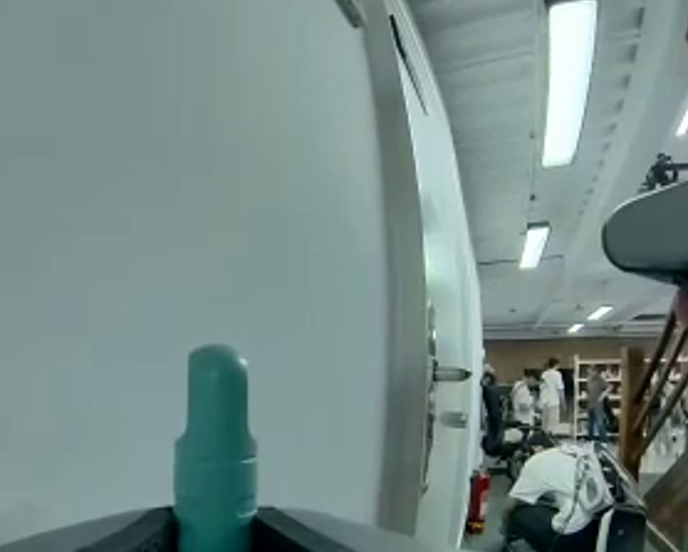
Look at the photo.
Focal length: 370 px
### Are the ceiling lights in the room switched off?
No, they're on.

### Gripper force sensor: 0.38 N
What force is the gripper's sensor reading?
The gripper's force sensor reads 0.38 N.

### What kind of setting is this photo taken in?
A large indoor workspace

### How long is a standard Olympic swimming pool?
50 metres

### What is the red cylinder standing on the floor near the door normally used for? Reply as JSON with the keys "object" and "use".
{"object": "fire extinguisher", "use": "putting out small fires"}

### Which is the more faraway one, the spot at <308, 219> or the spot at <164, 129>? Format: JSON
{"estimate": "spot at <308, 219>"}

### What is the depth value of the point near <216, 444> (inches)? No need to be exact. Format: JSON
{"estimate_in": 3}

### How far from the camera would you say the spot at <209, 268> is (inches)? No need to be exact. Format: JSON
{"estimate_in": 6}

### Report the point-to-point distance between the spot at <199, 162> and the spot at <352, 290>. In inches, please. No need to be exact. Format: JSON
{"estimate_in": 7}

